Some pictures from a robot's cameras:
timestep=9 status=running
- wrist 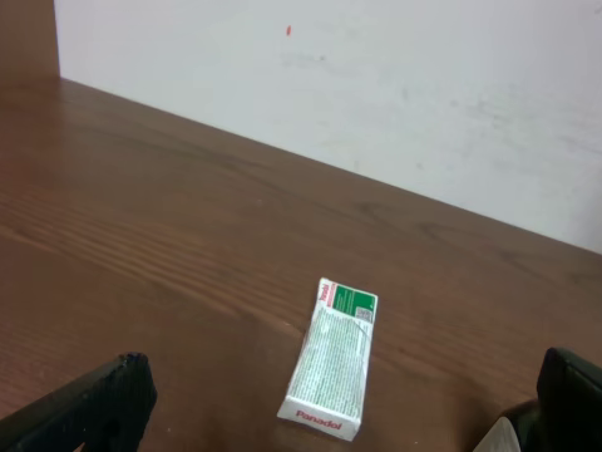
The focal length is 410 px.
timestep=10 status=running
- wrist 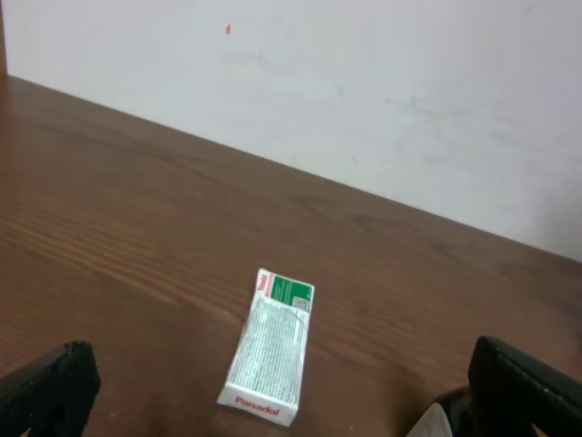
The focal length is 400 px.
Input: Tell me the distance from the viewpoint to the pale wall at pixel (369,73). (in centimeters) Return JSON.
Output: {"answer_cm": 53.8}
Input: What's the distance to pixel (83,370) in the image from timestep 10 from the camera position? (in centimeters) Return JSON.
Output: {"answer_cm": 8.8}
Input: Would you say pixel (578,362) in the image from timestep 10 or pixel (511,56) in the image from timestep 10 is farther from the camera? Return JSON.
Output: {"answer": "pixel (511,56) in the image from timestep 10"}
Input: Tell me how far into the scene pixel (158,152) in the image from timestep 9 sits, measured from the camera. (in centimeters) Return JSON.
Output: {"answer_cm": 54.0}
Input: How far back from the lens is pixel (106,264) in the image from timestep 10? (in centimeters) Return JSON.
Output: {"answer_cm": 33.9}
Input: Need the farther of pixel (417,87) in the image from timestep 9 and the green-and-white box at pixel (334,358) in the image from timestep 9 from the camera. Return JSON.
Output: {"answer": "pixel (417,87) in the image from timestep 9"}
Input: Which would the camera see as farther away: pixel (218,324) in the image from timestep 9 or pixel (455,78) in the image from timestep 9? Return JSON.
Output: {"answer": "pixel (455,78) in the image from timestep 9"}
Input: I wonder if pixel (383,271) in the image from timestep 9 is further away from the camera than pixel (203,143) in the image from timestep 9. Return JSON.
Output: {"answer": false}
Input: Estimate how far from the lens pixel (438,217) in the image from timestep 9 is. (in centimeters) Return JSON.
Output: {"answer_cm": 55.3}
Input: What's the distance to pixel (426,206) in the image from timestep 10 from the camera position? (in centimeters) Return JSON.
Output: {"answer_cm": 61.4}
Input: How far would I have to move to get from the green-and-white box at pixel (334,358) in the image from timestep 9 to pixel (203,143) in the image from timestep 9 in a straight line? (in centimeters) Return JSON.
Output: {"answer_cm": 41.0}
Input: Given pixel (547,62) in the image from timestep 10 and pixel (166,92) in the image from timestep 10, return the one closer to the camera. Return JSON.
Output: {"answer": "pixel (547,62) in the image from timestep 10"}
